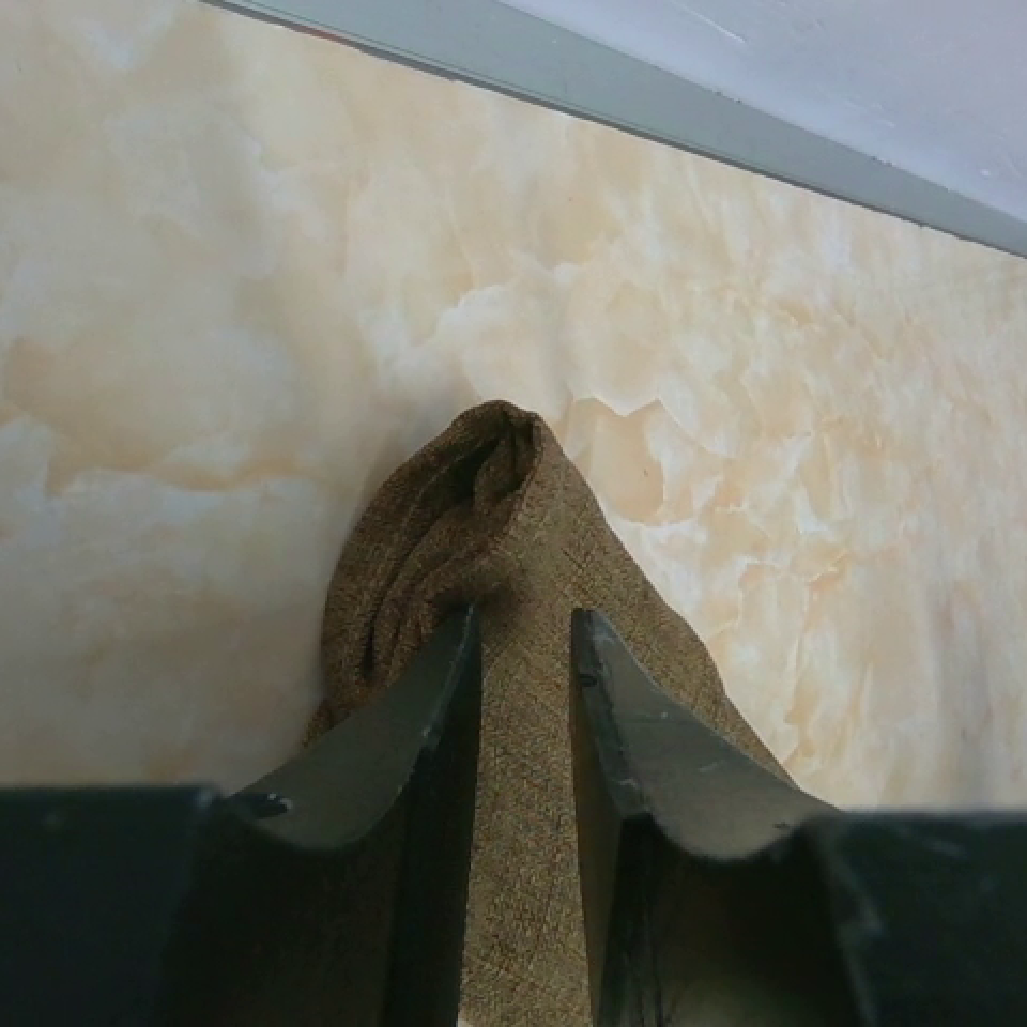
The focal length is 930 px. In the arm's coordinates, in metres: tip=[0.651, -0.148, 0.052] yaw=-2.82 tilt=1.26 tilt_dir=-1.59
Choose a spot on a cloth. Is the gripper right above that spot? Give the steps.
Cloth: at (480, 529)
Spot straight below the gripper: (513, 634)
Gap right in the image ≈ -0.007 m
Gap up in the image ≈ 0.017 m
Image right, in the arm's axes = (cos(yaw), sin(yaw)) = (cos(-2.82), sin(-2.82)) = (-0.949, -0.316)
Image up, in the arm's axes = (-sin(yaw), cos(yaw)) = (0.316, -0.949)
Move = gap right × image right + gap up × image up = -0.007 × (-0.949, -0.316) + 0.017 × (0.316, -0.949) = (0.012, -0.014) m
Goal = tip + move = (0.651, -0.148) + (0.012, -0.014) = (0.663, -0.162) m
Distance to move = √(0.012² + (-0.014)²) = 0.018 m
Lined up (within 0.02 m)? 0.018 < 0.02, so yes
